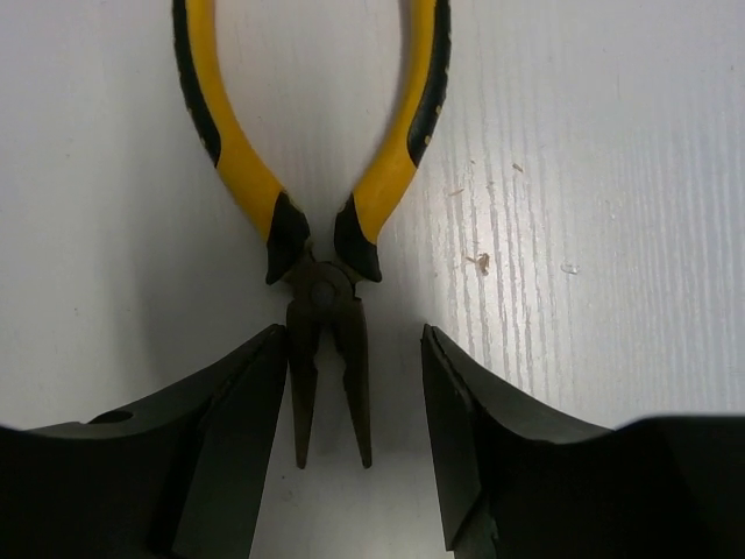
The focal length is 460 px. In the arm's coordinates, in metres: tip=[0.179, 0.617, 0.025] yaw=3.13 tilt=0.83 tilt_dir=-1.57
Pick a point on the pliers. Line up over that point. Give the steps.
Pliers: pixel (324, 302)
Spot straight below the gripper: (353, 337)
Error right in the image ≈ -0.008 m
Error up in the image ≈ 0.012 m
Image right, in the arm's axes = (cos(yaw), sin(yaw)) = (cos(3.13), sin(3.13)) = (-1.000, 0.012)
Image up, in the arm's axes = (-sin(yaw), cos(yaw)) = (-0.012, -1.000)
Move = error right · image right + error up · image up = -0.008 · (-1.000, 0.012) + 0.012 · (-0.012, -1.000) = (0.008, -0.012) m
Target = tip + move = (0.179, 0.617) + (0.008, -0.012) = (0.187, 0.605) m
Length of the move = √(0.008² + (-0.012)²) = 0.014 m
Lined up before moving (within 0.02 m)? 0.014 < 0.02, so yes
